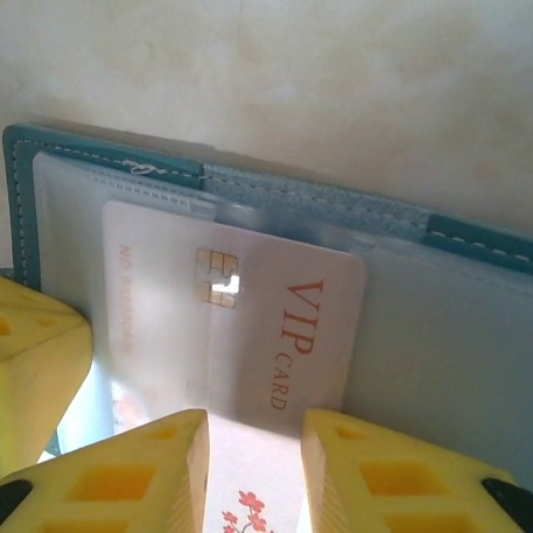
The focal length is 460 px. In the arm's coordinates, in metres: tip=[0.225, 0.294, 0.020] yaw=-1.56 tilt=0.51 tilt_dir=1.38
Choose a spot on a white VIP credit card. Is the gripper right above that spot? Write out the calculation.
White VIP credit card: pixel (235, 320)
Spot straight below the gripper: (269, 415)
Offset right in the image ~ -0.007 m
Offset up in the image ~ 0.021 m
Image right, in the arm's axes = (cos(yaw), sin(yaw)) = (cos(-1.56), sin(-1.56)) = (0.011, -1.000)
Image up, in the arm's axes = (-sin(yaw), cos(yaw)) = (1.000, 0.011)
Move = offset right * image right + offset up * image up = -0.007 * (0.011, -1.000) + 0.021 * (1.000, 0.011) = (0.021, 0.007) m
Target = tip + move = (0.225, 0.294) + (0.021, 0.007) = (0.246, 0.301) m
Distance to move = sqrt(0.021**2 + 0.007**2) = 0.022 m
Lined up (within 0.02 m)? 0.022 >= 0.02, so no
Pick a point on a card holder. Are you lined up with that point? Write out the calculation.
Card holder: pixel (489, 352)
Spot straight below the gripper: (269, 415)
Offset right in the image ~ 0.039 m
Offset up in the image ~ 0.025 m
Image right, in the arm's axes = (cos(yaw), sin(yaw)) = (cos(-1.56), sin(-1.56)) = (0.011, -1.000)
Image up, in the arm's axes = (-sin(yaw), cos(yaw)) = (1.000, 0.011)
Move = offset right * image right + offset up * image up = 0.039 * (0.011, -1.000) + 0.025 * (1.000, 0.011) = (0.025, -0.039) m
Target = tip + move = (0.225, 0.294) + (0.025, -0.039) = (0.250, 0.255) m
Distance to move = sqrt(0.025**2 + (-0.039)**2) = 0.046 m
Lined up (within 0.02 m)? 0.046 >= 0.02, so no
